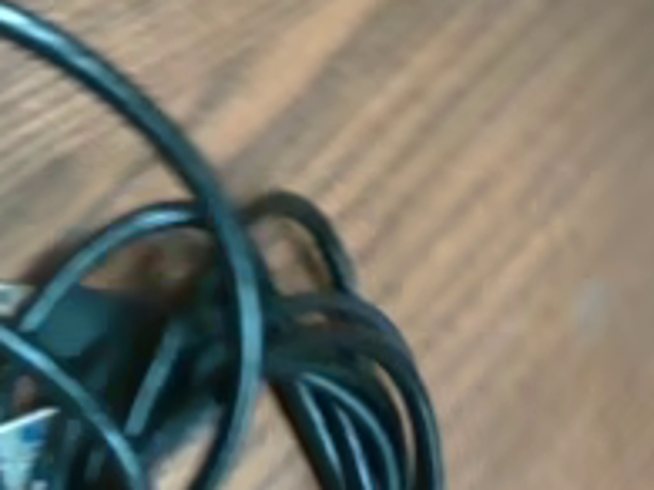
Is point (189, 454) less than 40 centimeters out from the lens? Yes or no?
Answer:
yes
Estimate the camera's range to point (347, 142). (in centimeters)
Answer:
22.9 centimeters
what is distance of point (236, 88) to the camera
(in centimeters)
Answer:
21.2 centimeters
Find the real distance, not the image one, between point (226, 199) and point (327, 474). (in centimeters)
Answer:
6.2 centimeters
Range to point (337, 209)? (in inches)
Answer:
8.9 inches
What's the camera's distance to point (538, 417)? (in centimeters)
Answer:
26.2 centimeters
